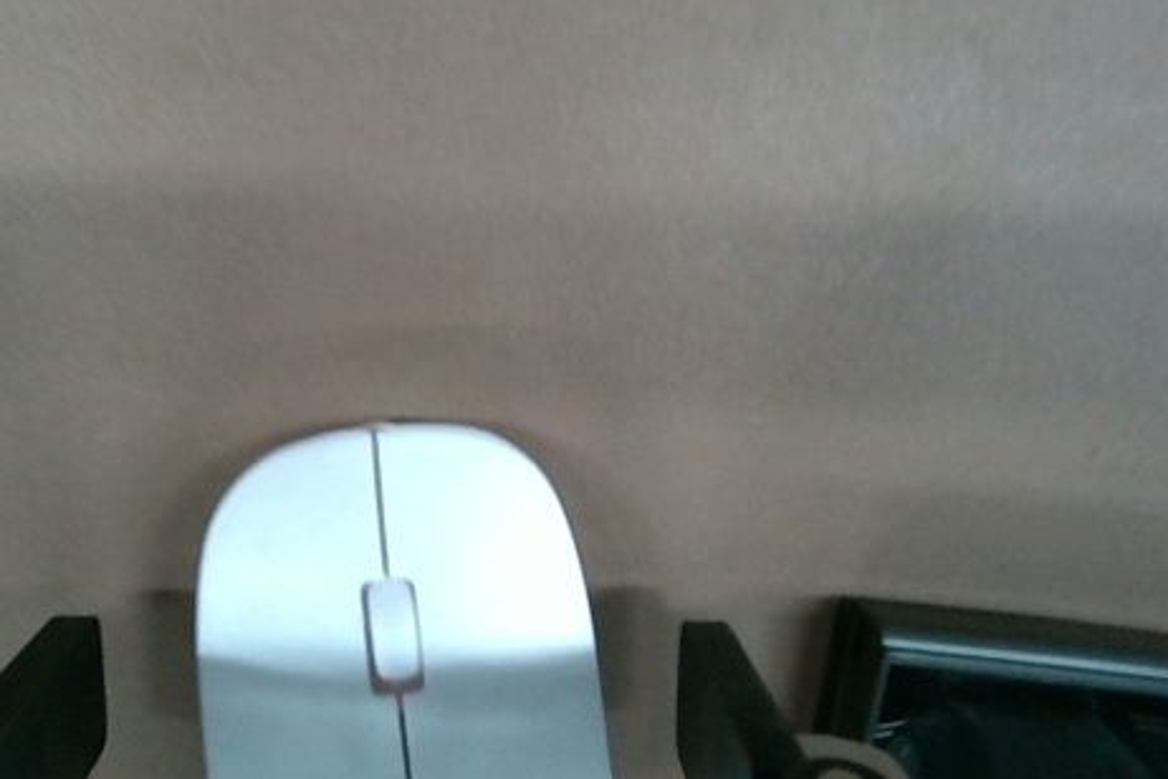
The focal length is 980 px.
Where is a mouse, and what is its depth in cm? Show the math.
Position in the image: (403, 717)
Endpoints: (200, 694), (595, 655)
Size in the image = √((595 - 200)² + (694 - 655)²) = 397 px
Actual size ≈ 5.5 cm
Depth = focal length · actual size / size in the image = 980 · 5.5 / 397 = 13.6 cm
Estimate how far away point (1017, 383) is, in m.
0.150
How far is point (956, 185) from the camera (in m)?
0.147
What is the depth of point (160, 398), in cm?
14.8
